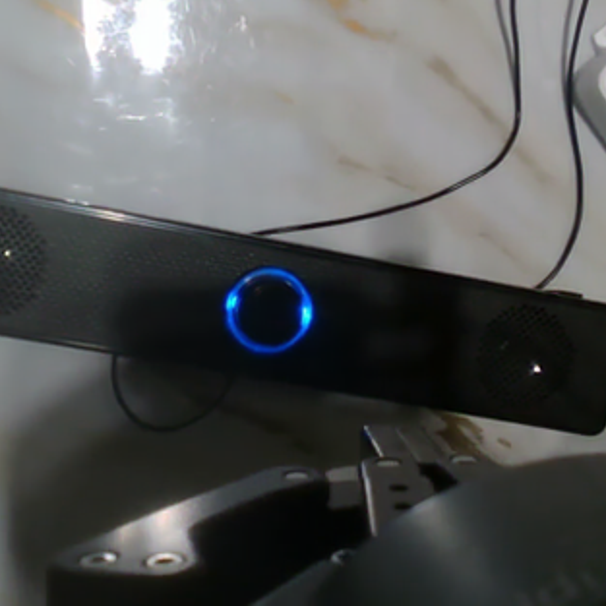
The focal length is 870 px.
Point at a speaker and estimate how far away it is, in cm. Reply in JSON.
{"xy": [8, 268], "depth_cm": 35.0}
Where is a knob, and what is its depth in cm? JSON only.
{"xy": [272, 312], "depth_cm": 36.4}
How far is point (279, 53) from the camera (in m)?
0.408
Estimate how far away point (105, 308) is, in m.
0.356
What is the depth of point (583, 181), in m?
0.432
